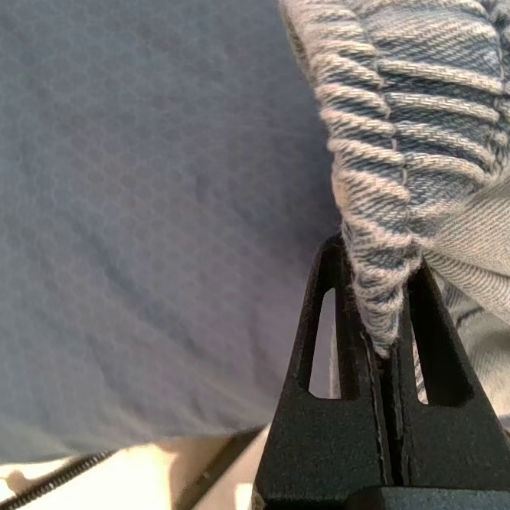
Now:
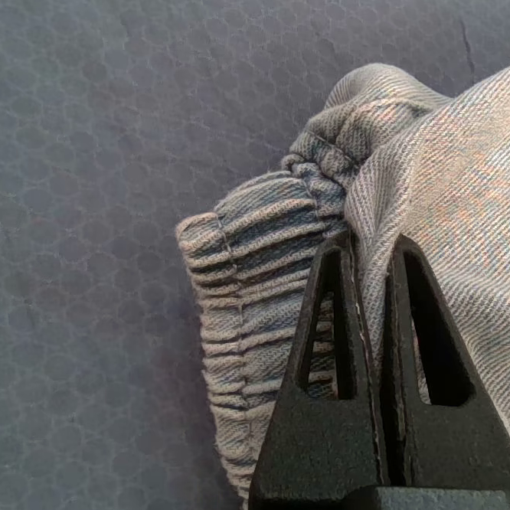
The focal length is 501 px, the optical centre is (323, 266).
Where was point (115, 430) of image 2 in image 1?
[183, 149]
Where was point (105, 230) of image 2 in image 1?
[193, 26]
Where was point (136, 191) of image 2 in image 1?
[215, 6]
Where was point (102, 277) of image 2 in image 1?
[188, 55]
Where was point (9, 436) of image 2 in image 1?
[125, 134]
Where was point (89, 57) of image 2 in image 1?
out of view
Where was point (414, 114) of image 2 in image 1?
out of view
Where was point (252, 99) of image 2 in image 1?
out of view
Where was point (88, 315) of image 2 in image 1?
[177, 76]
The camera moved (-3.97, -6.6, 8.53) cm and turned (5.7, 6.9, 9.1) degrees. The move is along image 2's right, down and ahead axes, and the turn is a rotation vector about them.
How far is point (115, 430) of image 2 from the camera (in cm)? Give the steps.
In image 1: (183, 149)
Lens distortion: small
Corrected for the turn = (183, 149) rotated by (-5.7, -6.9, -9.1) degrees = (105, 225)
Parallax in y = 225 − 430 = -205 px
Pixels from centre = 225 − 266 = -41 px
Depth = (focal length × move down − pixels from centre × move ahead) / parallax = (501 × (-6.6) − (-41) × 8.53) / (-205) = (-3306.6 − (-349.73)) / (-205) = -2956.87 / (-205) = 14.4 cm
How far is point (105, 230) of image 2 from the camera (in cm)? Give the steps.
In image 1: (193, 26)
Lens distortion: small
Corrected for the turn = (193, 26) rotated by (-5.7, -6.9, -9.1) degrees = (100, 104)
Parallax in y = 104 − 230 = -126 px
Pixels from centre = 104 − 266 = -162 px
Depth = (focal length × move down − pixels from centre × move ahead) / parallax = (501 × (-6.6) − (-162) × 8.53) / (-126) = (-3306.6 − (-1381.86)) / (-126) = -1924.74 / (-126) = 15.3 cm
